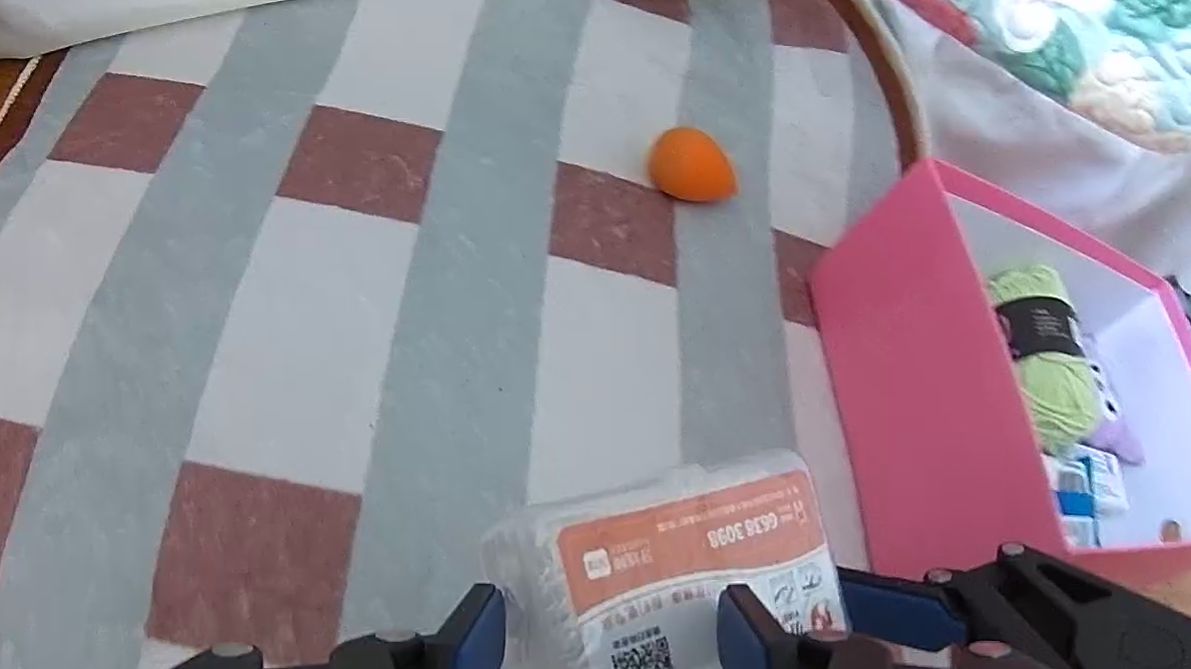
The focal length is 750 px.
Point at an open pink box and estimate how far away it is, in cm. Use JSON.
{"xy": [930, 413], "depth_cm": 31.0}
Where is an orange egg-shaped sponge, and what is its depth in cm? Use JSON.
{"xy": [692, 164], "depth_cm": 37.9}
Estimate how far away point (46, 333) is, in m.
0.242
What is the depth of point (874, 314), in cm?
35.1
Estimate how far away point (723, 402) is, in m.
0.351
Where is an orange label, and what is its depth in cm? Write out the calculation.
Position in the image: (699, 536)
Endpoints: (680, 500), (699, 573)
Apparent size = sqrt((699 - 680)^2 + (573 - 500)^2) = 75 px
Real size: about 1.7 cm
Distance from the camera = focal length * real size / apparent size = 750 * 1.7 / 75 = 17.0 cm
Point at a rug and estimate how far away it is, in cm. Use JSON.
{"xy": [199, 312], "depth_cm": 27.3}
